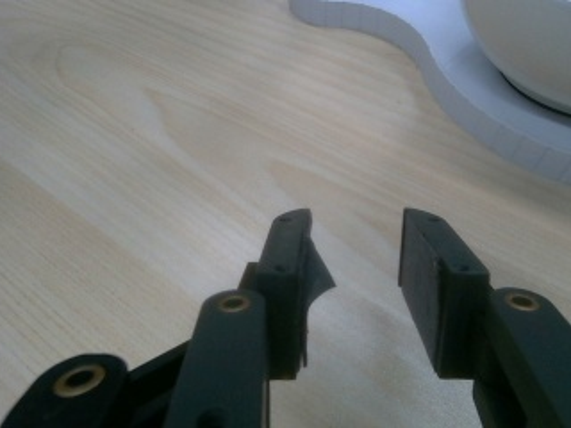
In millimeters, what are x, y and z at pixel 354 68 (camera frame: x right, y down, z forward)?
(36, -76, 200)

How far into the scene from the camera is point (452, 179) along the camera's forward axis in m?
0.155

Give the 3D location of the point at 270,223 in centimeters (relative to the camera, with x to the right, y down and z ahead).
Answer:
(-0.6, 0.4, 15.3)

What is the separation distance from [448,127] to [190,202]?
11.9cm

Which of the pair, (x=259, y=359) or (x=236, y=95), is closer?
(x=259, y=359)

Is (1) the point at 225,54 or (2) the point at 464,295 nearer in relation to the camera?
(2) the point at 464,295

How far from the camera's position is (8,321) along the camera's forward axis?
14.4cm

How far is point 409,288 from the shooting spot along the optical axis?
93 mm

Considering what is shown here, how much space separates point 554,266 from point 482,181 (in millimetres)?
43

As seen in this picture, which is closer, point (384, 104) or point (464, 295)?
point (464, 295)

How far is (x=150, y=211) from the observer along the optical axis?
6.44 inches

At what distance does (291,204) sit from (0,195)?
0.414 feet

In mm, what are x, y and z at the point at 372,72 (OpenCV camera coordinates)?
(45, -73, 197)

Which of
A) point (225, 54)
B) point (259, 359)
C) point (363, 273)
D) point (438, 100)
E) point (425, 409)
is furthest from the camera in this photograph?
point (225, 54)

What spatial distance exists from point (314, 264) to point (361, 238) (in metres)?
0.023

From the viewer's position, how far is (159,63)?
21.7cm

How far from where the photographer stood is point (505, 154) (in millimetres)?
157

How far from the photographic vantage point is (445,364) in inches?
2.94

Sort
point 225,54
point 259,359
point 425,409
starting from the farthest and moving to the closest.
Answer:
point 225,54
point 425,409
point 259,359

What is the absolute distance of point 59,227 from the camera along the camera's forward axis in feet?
0.538

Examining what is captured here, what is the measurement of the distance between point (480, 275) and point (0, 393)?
5.83 inches

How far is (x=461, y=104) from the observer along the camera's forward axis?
0.164 meters

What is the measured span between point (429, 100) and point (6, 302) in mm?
193
